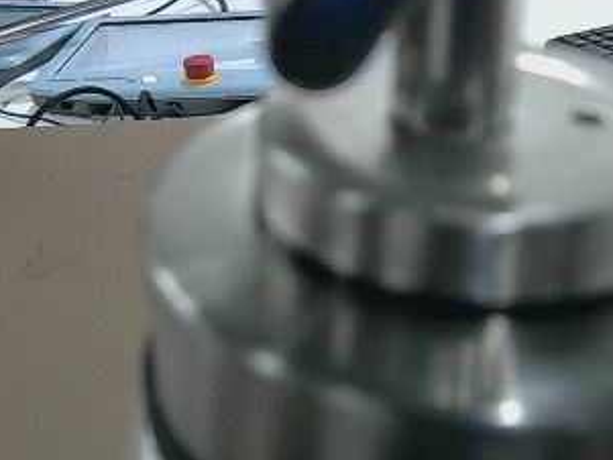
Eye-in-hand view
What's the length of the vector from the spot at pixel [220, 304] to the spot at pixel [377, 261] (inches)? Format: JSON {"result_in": 1.7}
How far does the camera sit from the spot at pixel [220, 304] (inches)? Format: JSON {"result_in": 9.6}
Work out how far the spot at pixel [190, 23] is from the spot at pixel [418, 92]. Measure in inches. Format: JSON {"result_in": 33.2}
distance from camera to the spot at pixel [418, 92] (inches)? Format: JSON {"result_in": 9.7}
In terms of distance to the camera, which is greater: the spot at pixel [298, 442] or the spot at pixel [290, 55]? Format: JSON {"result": "spot at pixel [298, 442]"}
